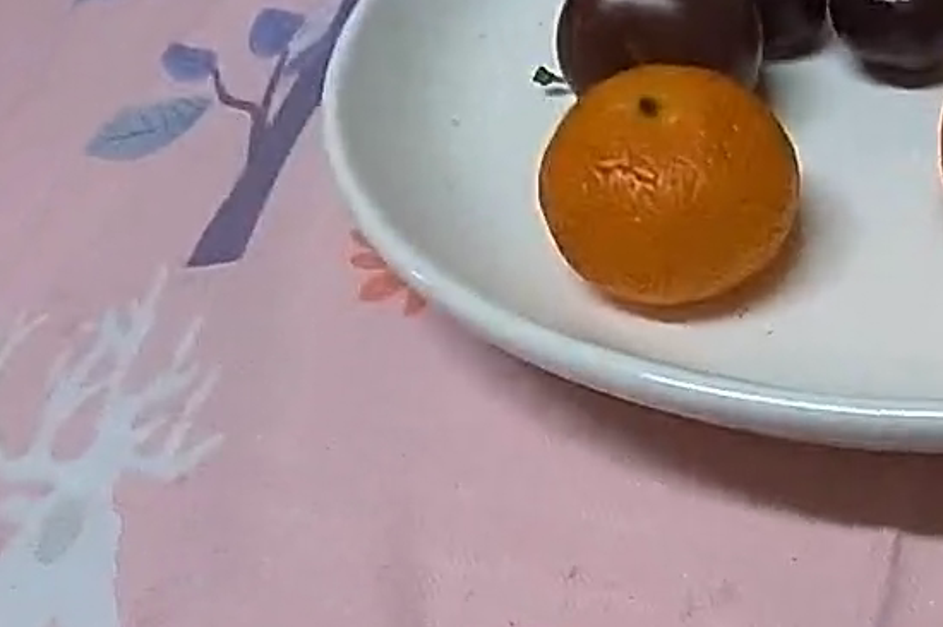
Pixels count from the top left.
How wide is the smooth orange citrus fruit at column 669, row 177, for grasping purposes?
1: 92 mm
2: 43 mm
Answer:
2
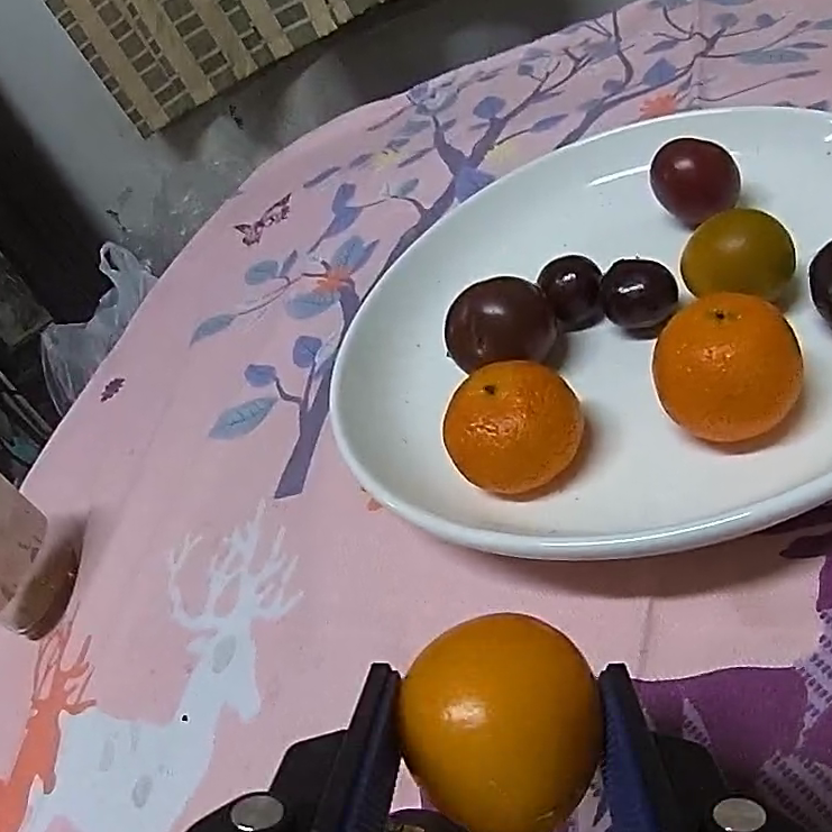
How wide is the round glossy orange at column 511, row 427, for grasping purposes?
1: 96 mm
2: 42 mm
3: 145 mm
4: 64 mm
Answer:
2
